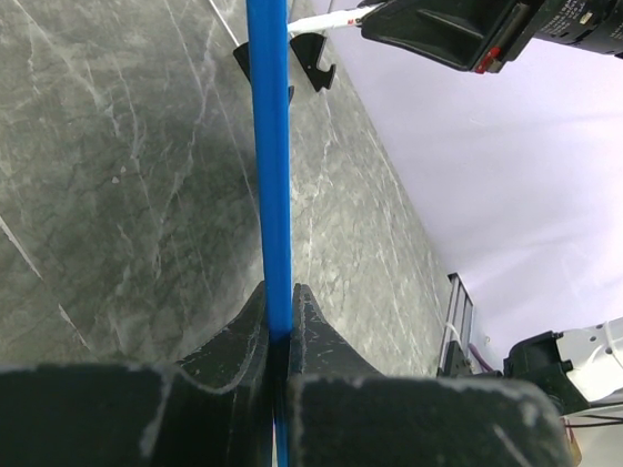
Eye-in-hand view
camera range to the spot at pixel (68, 458) (millimeters): 30
the spot at pixel (293, 104) compared to the spot at pixel (10, 402), nearer: spot at pixel (10, 402)
far object the spot at pixel (452, 158) vs the spot at pixel (201, 256): spot at pixel (452, 158)
